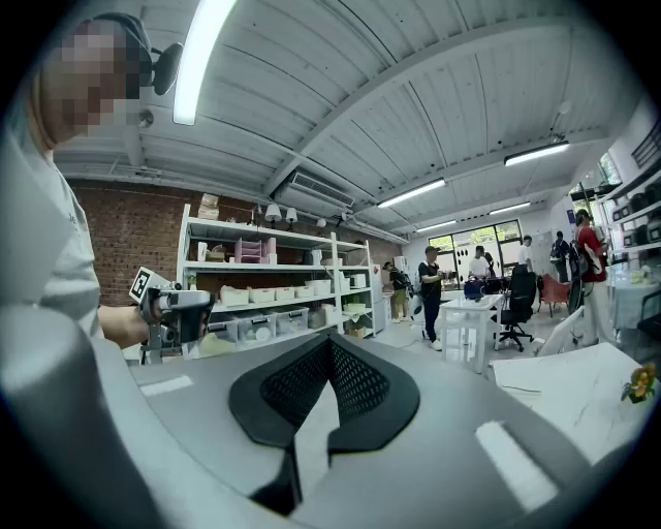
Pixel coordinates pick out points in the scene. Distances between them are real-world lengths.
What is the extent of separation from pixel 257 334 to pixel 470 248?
6.838m

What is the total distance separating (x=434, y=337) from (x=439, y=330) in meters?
0.757

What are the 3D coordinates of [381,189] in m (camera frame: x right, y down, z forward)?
(1.014, -1.372, 2.921)

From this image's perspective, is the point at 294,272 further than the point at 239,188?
Yes

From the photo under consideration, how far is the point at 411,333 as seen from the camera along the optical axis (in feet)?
9.366

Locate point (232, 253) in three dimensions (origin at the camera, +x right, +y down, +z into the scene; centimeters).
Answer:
(-139.6, -5.7, 200.5)

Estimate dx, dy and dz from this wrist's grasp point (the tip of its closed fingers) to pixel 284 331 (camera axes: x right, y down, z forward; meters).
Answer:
(-0.553, 0.829, 1.624)

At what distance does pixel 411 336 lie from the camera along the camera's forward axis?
270.5cm

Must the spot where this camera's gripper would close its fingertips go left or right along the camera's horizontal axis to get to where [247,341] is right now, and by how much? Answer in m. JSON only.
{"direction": "left", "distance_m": 0.867}

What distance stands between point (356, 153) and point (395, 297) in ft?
11.799

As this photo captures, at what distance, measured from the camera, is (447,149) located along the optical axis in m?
1.710

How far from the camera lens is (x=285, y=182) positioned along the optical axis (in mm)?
2252

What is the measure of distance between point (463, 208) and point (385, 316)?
353.4cm

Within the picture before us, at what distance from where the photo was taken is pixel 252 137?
150.5 centimetres

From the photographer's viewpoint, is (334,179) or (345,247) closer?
(334,179)

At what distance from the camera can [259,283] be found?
7.306ft

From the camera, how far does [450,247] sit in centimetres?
519.7

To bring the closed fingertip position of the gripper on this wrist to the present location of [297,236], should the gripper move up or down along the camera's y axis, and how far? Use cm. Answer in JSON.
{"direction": "up", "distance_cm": 35.0}

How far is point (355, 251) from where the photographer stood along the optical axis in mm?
3963

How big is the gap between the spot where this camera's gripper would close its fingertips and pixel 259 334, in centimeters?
176.5

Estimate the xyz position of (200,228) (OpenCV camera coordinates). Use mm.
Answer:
(-1460, -323, 1437)

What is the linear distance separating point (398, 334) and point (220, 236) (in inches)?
141.50

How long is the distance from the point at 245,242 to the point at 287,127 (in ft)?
4.632

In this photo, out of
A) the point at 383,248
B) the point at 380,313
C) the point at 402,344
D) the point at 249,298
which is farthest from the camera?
the point at 383,248

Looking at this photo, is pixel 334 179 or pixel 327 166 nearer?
pixel 327 166

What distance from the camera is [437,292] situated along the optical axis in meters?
2.237

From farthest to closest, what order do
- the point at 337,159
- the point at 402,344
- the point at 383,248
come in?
1. the point at 383,248
2. the point at 402,344
3. the point at 337,159
